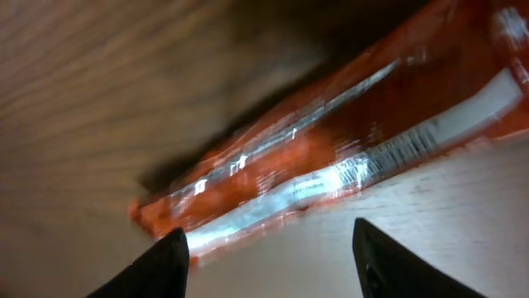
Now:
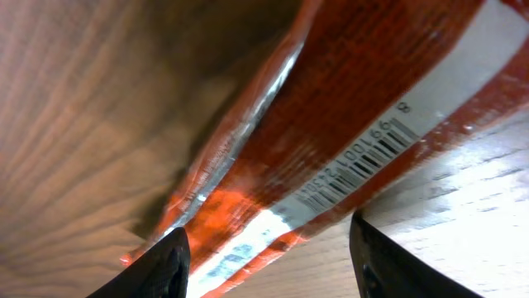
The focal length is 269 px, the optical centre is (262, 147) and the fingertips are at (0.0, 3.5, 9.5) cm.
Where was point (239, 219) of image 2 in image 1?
[269, 180]
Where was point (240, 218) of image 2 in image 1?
[271, 180]
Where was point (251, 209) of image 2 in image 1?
[286, 173]
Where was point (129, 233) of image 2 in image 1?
[135, 181]
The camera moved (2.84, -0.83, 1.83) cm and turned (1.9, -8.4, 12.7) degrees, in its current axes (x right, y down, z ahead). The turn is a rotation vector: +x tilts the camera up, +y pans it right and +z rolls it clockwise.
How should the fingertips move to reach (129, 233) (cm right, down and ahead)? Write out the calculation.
Same point in image 1: (135, 181)
Lens distortion: small
With the camera's turn undone = (135, 181) rotated by (-1.9, 8.4, -12.7) degrees = (190, 210)
Parallax in x = 190 − 129 = 61 px
Pixels from centre = 190 − 262 = -72 px
Depth = (focal length × move right − pixels from centre × move ahead) / parallax = (269 × 2.84 − (-72) × 1.83) / 61 = (763.96 − (-131.76)) / 61 = 895.72 / 61 = 14.7 cm
Right of the camera = (x − centre x) × depth / focal length = (129 − 262) × 14.7 / 269 = -7.3 cm
Down from the camera = (y − centre y) × depth / focal length = (233 − 147) × 14.7 / 269 = 4.7 cm
Offset = (right, down, depth) − fingertips = (-7.3, 4.7, 14.7) − (0.0, 3.5, 9.5) = (-7.3, 1.2, 5.2) cm
Would closing now pinch that exact spot? no
